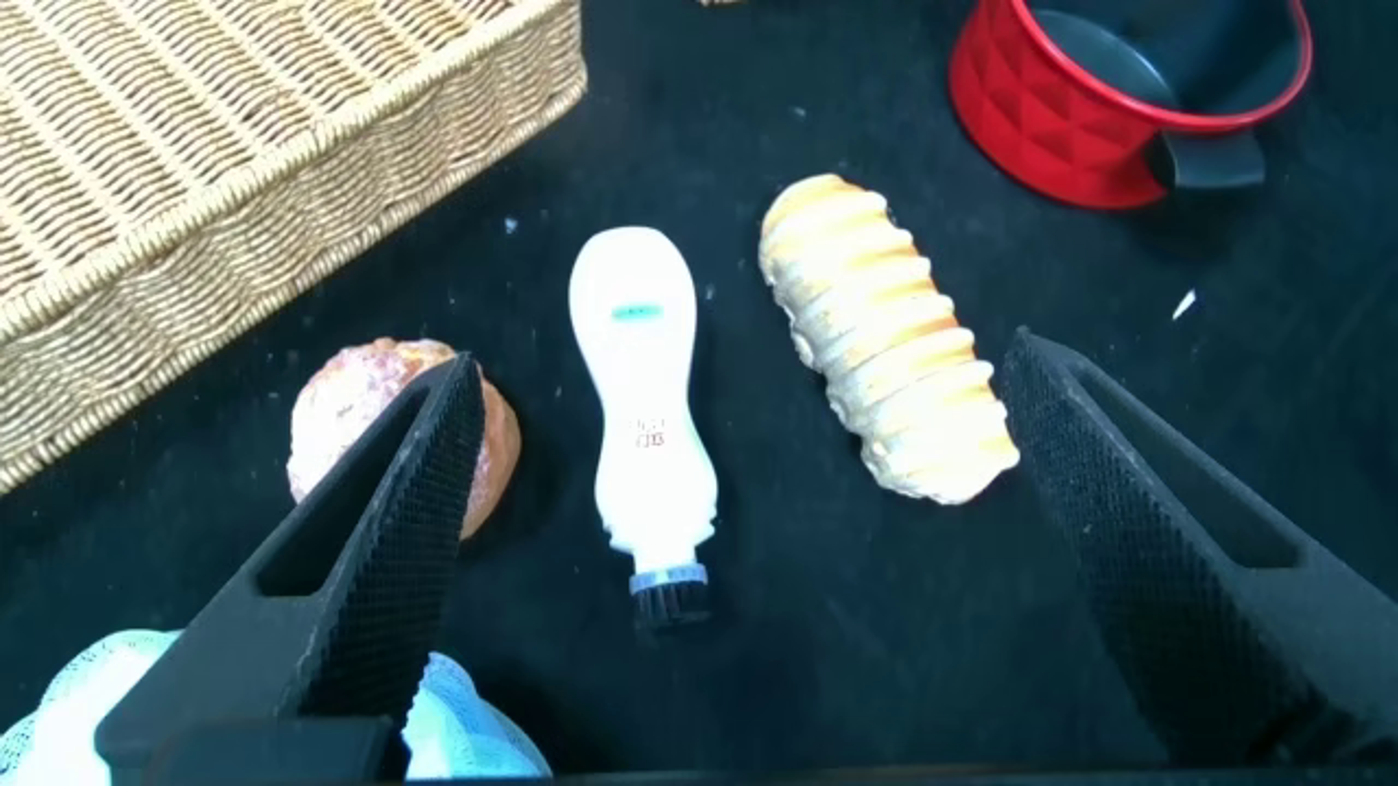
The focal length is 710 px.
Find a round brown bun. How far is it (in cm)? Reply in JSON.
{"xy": [339, 407], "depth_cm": 21.8}
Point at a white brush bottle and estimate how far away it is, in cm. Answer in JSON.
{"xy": [641, 405], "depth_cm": 25.0}
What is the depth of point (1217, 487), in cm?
8.0
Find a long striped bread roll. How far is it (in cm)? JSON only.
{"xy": [890, 335], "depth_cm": 26.9}
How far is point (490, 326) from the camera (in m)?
0.290
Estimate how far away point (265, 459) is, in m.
0.260
